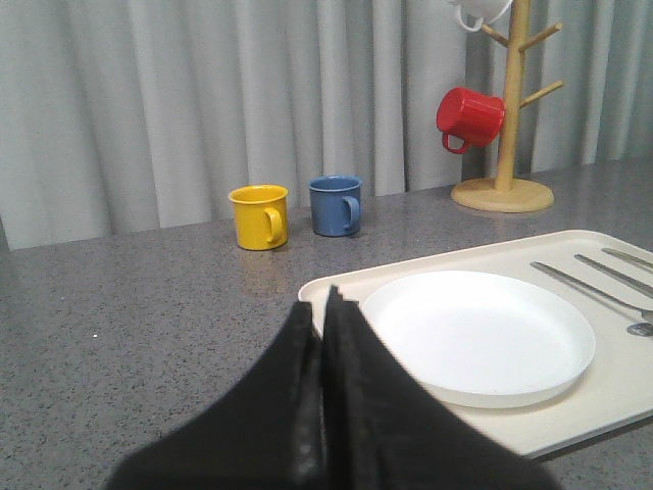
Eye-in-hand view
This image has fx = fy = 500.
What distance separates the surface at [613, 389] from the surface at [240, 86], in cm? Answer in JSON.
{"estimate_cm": 59.4}
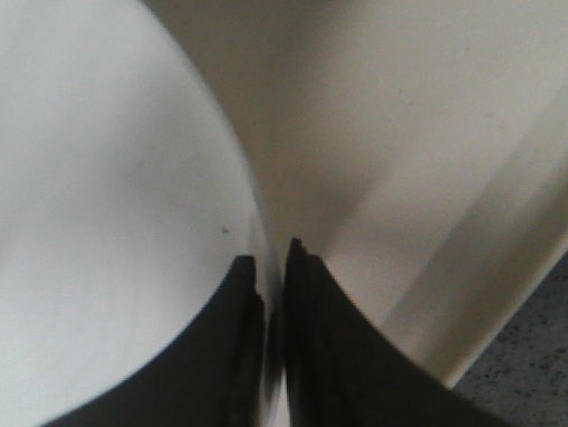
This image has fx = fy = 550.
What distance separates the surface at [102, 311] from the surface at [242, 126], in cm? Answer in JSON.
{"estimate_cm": 6.6}
